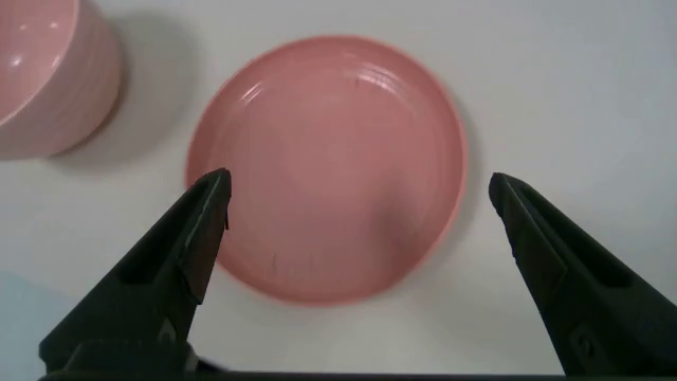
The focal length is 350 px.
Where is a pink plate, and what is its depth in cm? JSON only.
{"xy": [329, 167], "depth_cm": 24.8}
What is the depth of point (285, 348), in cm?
21.4
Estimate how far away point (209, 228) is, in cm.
10.5
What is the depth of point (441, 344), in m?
0.202
